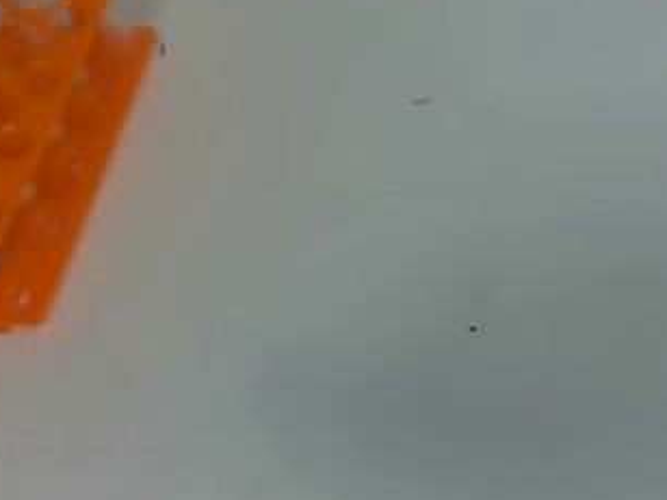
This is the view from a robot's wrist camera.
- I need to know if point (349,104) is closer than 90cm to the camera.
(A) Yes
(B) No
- A
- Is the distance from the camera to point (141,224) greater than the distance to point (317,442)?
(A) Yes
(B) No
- A
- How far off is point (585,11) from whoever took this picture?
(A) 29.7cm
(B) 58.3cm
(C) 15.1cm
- B
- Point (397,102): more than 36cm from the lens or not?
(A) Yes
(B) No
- A
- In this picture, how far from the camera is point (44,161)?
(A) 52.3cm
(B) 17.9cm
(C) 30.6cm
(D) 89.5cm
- A
